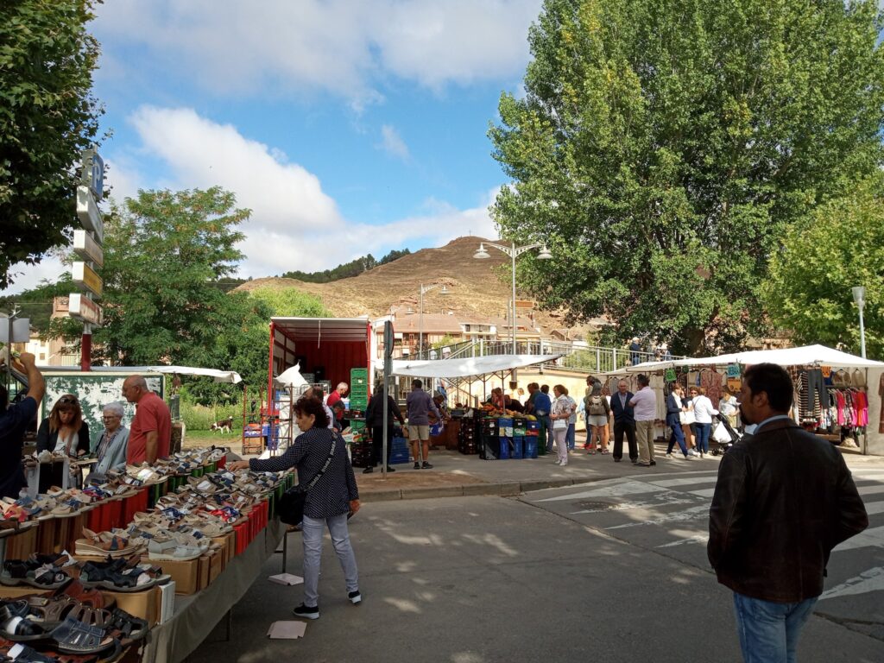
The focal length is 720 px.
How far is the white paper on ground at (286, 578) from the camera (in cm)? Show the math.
Opposite edges: (268, 577), (303, 581)
Real size ≈ 32.9 cm
Size in pixels = √((303 - 268)² + (581 - 577)²) = 35 px
Distance from the camera = focal length · real size / size in pixels = 720 · 32.9 / 35 = 676.8 cm
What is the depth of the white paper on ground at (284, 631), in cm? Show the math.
Opposite edges: (268, 630), (305, 630)
Real size ≈ 27.8 cm
Size in pixels = 305 - 268 = 37 px
Distance from the camera = focal length · real size / size in pixels = 720 · 27.8 / 37 = 541.0 cm
